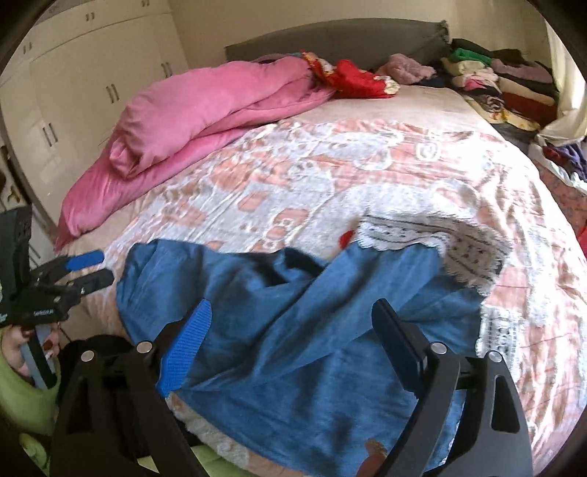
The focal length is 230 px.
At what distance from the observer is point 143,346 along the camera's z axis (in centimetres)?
6.8

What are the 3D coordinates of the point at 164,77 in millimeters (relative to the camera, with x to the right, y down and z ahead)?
(-1463, -1898, 1771)

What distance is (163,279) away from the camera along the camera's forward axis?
0.257m

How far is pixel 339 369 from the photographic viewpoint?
0.171 metres

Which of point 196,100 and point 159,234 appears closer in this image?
point 159,234

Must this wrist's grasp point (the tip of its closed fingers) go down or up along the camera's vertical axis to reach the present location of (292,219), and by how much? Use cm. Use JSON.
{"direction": "up", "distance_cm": 6.8}

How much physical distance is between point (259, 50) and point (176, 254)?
229.8 cm

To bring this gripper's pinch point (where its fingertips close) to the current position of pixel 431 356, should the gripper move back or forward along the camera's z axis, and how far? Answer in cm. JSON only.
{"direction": "back", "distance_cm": 6.7}

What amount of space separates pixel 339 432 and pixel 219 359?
0.435ft

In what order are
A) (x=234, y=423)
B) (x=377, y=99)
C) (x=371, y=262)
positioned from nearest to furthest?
(x=234, y=423) < (x=371, y=262) < (x=377, y=99)

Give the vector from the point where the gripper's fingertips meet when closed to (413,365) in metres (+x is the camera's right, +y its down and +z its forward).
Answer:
(0.043, 0.008, -0.066)

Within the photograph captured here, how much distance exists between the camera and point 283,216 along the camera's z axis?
1.098 feet

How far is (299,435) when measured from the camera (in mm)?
139

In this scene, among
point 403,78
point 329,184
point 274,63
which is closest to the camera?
point 329,184

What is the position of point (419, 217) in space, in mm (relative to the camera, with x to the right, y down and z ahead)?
(155, -29, 239)

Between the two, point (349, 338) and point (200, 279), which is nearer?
point (349, 338)

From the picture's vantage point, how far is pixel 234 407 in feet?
0.543

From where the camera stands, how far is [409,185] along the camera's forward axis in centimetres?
33.0

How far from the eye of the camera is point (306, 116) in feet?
2.458

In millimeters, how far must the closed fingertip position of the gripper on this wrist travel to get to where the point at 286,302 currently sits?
65

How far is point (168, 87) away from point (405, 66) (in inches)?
58.90

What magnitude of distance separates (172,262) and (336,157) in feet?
1.152

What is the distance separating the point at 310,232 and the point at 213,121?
0.496m

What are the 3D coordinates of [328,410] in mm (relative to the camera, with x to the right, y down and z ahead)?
(32, 142, 149)

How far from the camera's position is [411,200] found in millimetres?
305

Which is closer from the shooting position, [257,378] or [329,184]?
[257,378]

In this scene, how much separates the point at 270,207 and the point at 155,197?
38.4 centimetres
